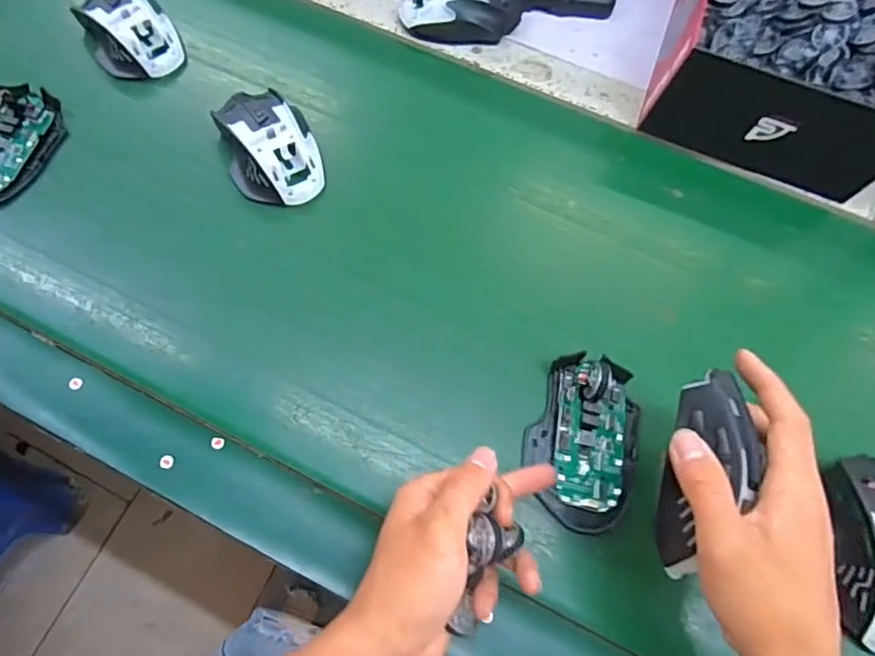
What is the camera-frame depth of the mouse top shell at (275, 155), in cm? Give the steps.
Edge pixels: (250, 93), (286, 206)
Real span across the line of sight ≈ 9.8 cm
Apparent span = √((286 − 250)² + (206 − 93)²) = 119 px
Focal length ≈ 550 px
Distance = focal length × real span / apparent span = 550 × 9.8 / 119 = 45.3 cm
